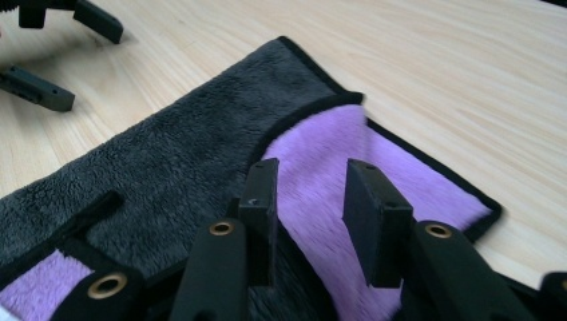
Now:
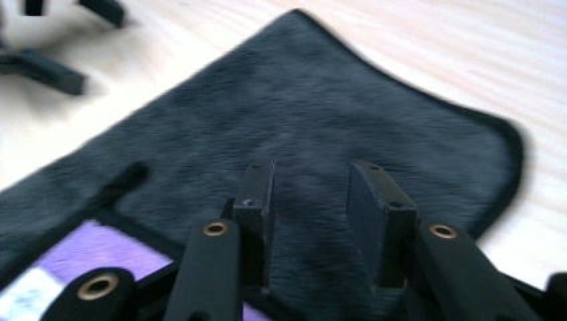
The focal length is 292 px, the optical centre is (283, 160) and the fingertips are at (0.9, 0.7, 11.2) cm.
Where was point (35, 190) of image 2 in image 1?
[10, 214]
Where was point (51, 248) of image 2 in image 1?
[16, 276]
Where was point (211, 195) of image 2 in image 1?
[184, 229]
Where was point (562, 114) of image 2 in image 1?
[545, 160]
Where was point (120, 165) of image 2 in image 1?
[96, 192]
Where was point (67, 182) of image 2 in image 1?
[42, 207]
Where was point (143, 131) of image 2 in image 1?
[123, 157]
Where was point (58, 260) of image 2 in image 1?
[20, 292]
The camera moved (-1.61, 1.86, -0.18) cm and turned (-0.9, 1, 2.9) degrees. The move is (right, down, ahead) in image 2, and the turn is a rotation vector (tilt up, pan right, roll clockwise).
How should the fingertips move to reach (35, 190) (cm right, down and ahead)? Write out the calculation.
Match in image 1: (10, 214)
Lens distortion: small
With the camera's turn undone = (10, 214) rotated by (0.9, -1, -2.9) degrees = (4, 224)
Disparity in y = 224 - 190 = 34 px
Pixels from centre = 224 - 160 = 64 px
Depth = (focal length × move down - pixels from centre × move ahead) / disparity = (292 × 1.86 - 64 × (-0.18)) / 34 = (543.12 - (-11.52)) / 34 = 554.64 / 34 = 16.3 cm
Right of the camera ≈ -14.0 cm
Down from the camera ≈ 1.7 cm
Offset = (right, down, depth) - fingertips = (-14.0, 1.7, 16.3) - (0.9, 0.7, 11.2) = (-14.9, 1.0, 5.1) cm
Would the fingertips close on that exact spot? no
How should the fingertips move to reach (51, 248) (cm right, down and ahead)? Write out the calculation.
Match in image 1: (16, 276)
Lens distortion: small
With the camera's turn undone = (16, 276) rotated by (0.9, -1, -2.9) degrees = (14, 286)
Disparity in y = 286 - 248 = 38 px
Pixels from centre = 286 - 160 = 126 px
Depth = (focal length × move down - pixels from centre × move ahead) / disparity = (292 × 1.86 - 126 × (-0.18)) / 38 = (543.12 - (-22.68)) / 38 = 565.8 / 38 = 14.9 cm
Right of the camera ≈ -12.0 cm
Down from the camera ≈ 4.5 cm
Offset = (right, down, depth) - fingertips = (-12.0, 4.5, 14.9) - (0.9, 0.7, 11.2) = (-12.9, 3.8, 3.7) cm
Would the fingertips close on that exact spot? no
